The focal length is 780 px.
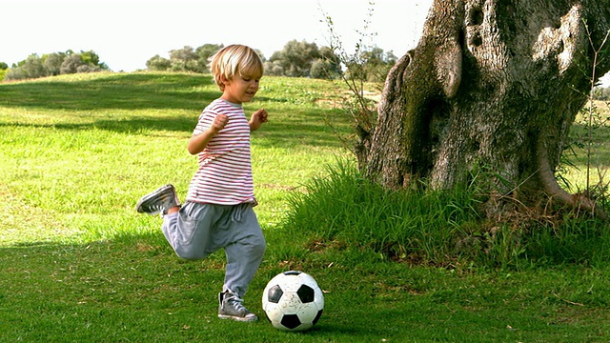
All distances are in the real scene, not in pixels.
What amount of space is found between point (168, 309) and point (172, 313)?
238 millimetres

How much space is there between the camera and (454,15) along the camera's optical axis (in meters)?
7.06

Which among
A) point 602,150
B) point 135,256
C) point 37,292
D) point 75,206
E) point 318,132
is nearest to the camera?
point 37,292

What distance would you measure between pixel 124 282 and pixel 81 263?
3.24 ft

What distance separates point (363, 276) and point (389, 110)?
67.4 inches

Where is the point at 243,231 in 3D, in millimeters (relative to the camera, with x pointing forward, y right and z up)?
(5176, -410, -397)

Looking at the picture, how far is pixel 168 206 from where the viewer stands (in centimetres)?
550

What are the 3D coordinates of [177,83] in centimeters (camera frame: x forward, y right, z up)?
(2441, -400, 277)

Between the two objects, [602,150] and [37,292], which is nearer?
[37,292]

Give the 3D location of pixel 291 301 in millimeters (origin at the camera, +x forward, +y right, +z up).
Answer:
(4891, -87, -819)

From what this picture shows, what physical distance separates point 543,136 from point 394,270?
1.89m

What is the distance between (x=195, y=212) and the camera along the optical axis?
520 cm

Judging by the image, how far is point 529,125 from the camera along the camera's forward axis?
6918mm

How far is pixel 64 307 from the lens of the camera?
560 cm

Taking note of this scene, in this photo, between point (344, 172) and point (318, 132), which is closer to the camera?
point (344, 172)

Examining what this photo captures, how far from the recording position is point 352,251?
6.80 m

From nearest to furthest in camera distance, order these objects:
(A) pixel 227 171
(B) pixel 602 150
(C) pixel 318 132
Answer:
(A) pixel 227 171 < (B) pixel 602 150 < (C) pixel 318 132

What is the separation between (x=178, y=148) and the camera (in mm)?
15633

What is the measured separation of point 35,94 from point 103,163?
9.51 meters

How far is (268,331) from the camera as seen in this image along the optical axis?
4.97m

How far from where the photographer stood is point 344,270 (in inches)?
258

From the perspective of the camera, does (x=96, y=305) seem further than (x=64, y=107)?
No

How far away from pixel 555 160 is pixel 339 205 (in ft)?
6.74
